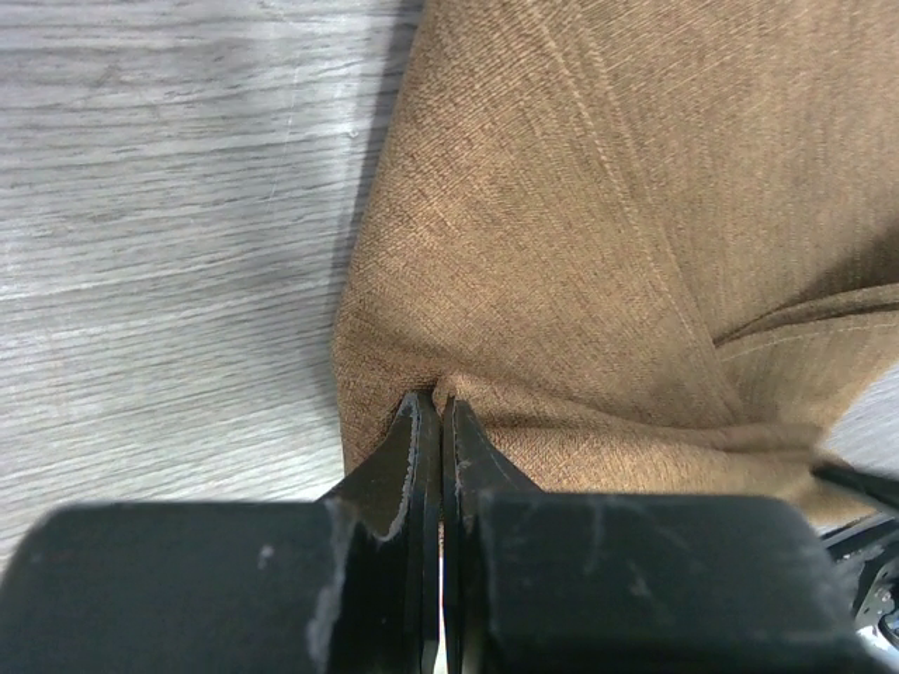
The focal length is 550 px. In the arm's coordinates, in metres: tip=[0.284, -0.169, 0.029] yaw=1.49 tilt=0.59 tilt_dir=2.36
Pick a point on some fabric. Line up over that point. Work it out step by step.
Fabric: pixel (628, 242)
Spot straight below the gripper: (422, 387)
Error right in the image ≈ 0.069 m
Error up in the image ≈ 0.036 m
Image right, in the arm's axes = (cos(yaw), sin(yaw)) = (cos(1.49), sin(1.49)) = (0.081, 0.997)
Image up, in the arm's axes = (-sin(yaw), cos(yaw)) = (-0.997, 0.081)
Move = error right · image right + error up · image up = 0.069 · (0.081, 0.997) + 0.036 · (-0.997, 0.081) = (-0.030, 0.072) m
New position = tip + move = (0.284, -0.169) + (-0.030, 0.072) = (0.254, -0.097) m
Distance to move = √((-0.030)² + 0.072²) = 0.078 m
Lined up before the move (within 0.02 m)? 0.078 ≥ 0.02, so no
